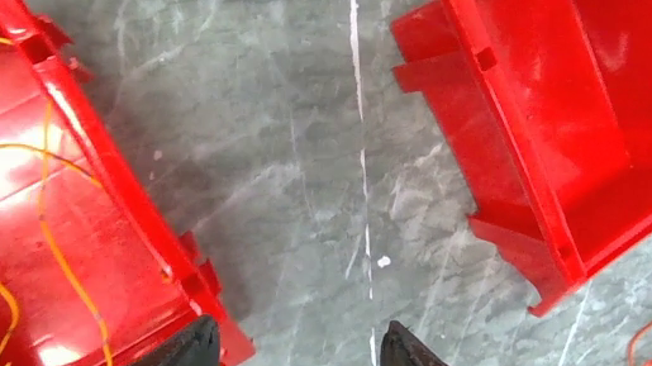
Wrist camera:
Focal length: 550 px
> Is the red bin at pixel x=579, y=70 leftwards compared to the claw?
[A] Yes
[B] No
B
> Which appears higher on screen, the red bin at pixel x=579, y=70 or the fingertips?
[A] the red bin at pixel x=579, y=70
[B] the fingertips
A
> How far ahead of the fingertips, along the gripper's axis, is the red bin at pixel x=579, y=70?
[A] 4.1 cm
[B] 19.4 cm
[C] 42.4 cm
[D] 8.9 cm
B
